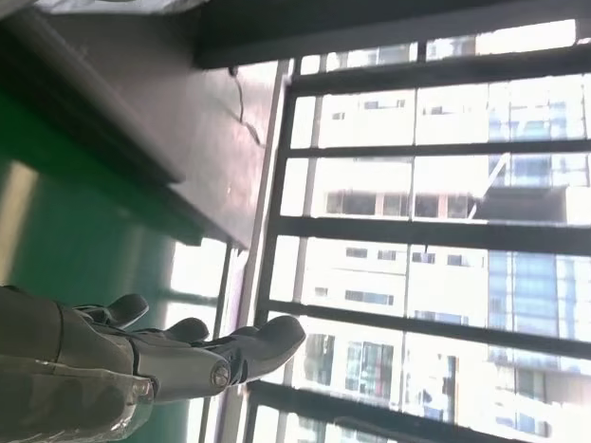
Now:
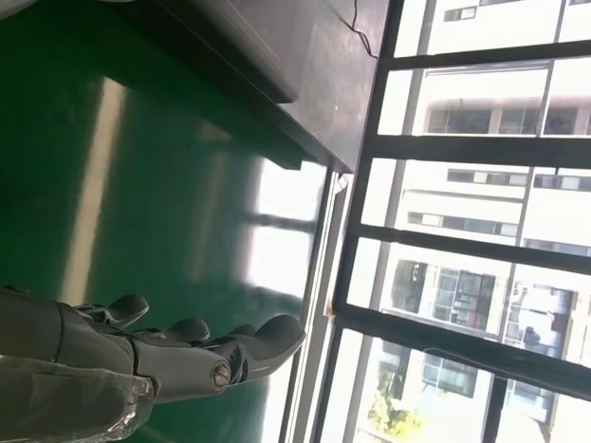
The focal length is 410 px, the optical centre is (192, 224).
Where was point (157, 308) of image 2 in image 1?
hidden
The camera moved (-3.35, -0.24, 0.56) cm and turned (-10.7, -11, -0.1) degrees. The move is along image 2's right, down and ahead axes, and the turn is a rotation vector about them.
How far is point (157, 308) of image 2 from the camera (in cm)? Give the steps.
Same point in image 1: hidden, so can't triangulate
Depth by eye: about 42.9 cm
